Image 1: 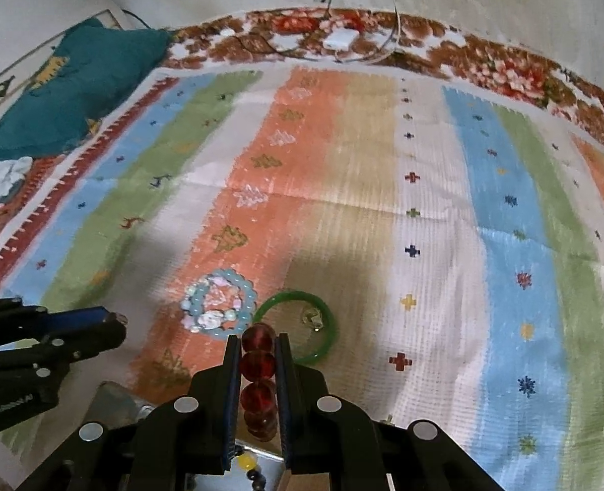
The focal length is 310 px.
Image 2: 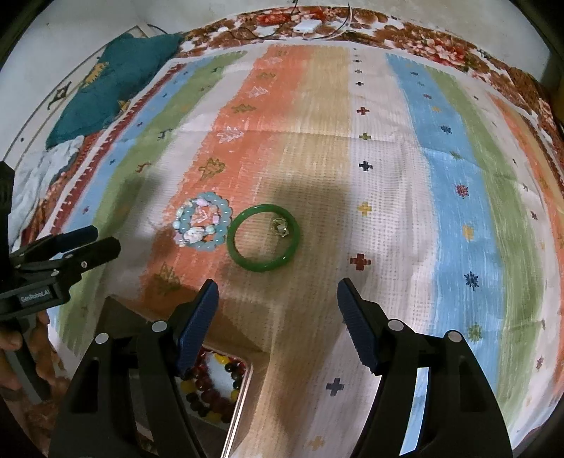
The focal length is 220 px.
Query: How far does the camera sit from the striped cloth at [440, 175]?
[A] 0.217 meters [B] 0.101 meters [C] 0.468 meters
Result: [A] 0.217 meters
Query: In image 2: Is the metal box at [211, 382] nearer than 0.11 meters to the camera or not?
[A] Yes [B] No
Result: [B] No
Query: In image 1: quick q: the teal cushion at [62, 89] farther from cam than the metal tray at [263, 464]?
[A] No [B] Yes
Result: [B] Yes
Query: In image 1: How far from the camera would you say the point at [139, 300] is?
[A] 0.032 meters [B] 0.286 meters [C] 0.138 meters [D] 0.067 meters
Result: [B] 0.286 meters
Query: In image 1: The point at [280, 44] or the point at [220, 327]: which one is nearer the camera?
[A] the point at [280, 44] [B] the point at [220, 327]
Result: [B] the point at [220, 327]
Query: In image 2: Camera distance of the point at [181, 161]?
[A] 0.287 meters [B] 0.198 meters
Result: [A] 0.287 meters
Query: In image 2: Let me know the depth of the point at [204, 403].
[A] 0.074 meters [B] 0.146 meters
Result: [B] 0.146 meters
